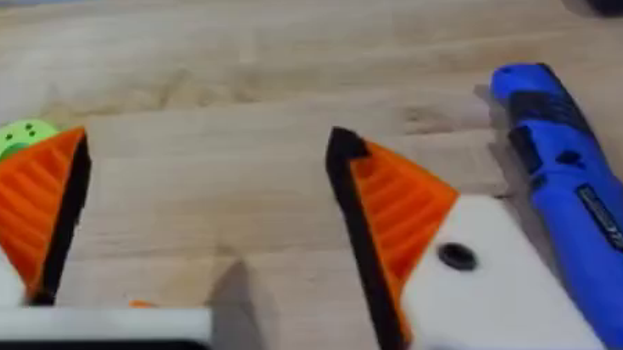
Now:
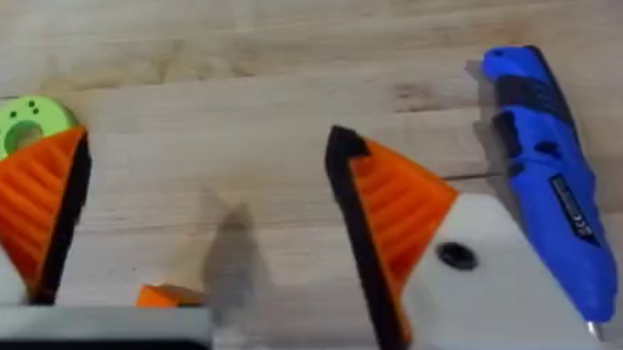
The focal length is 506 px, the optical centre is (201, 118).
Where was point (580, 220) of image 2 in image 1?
[616, 232]
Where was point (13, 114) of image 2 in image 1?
[9, 136]
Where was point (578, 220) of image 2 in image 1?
[612, 231]
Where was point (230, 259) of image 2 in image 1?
[229, 287]
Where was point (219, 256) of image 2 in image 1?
[217, 284]
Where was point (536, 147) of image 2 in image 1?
[557, 159]
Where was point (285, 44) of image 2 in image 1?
[288, 72]
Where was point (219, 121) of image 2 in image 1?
[220, 144]
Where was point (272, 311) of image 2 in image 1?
[275, 346]
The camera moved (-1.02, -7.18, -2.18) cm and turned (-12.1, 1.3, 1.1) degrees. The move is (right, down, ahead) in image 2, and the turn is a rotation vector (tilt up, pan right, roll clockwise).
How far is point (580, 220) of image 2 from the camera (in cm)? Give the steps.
In image 1: (616, 232)
Lens distortion: small
Without the rotation = (616, 232) rotated by (12.1, -1.3, -1.1) degrees = (589, 115)
Disparity in y = 115 − 220 = -105 px
Pixels from centre = 115 − 118 = -3 px
Depth = (focal length × move down − pixels from centre × move ahead) / disparity = (506 × (-7.18) − (-3) × (-2.18)) / (-105) = (-3633.08 − 6.54) / (-105) = -3639.62 / (-105) = 34.7 cm
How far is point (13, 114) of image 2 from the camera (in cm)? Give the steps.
In image 1: (9, 136)
Lens distortion: small
Without the rotation = (9, 136) rotated by (12.1, -1.3, -1.1) degrees = (-8, 32)
Disparity in y = 32 − 114 = -82 px
Pixels from centre = 32 − 118 = -86 px
Depth = (focal length × move down − pixels from centre × move ahead) / disparity = (506 × (-7.18) − (-86) × (-2.18)) / (-82) = (-3633.08 − 187.48) / (-82) = -3820.56 / (-82) = 46.6 cm
